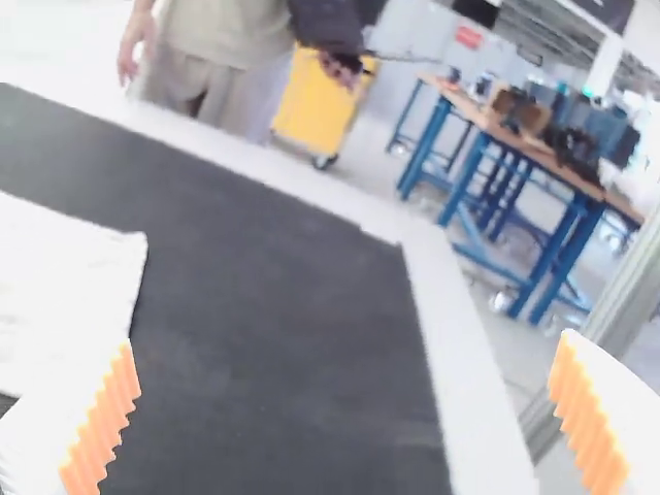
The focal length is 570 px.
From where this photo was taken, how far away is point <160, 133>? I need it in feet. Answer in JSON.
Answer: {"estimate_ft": 3.1}
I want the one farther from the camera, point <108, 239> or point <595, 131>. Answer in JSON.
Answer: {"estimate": "point <595, 131>"}
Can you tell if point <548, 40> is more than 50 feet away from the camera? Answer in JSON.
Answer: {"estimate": false}
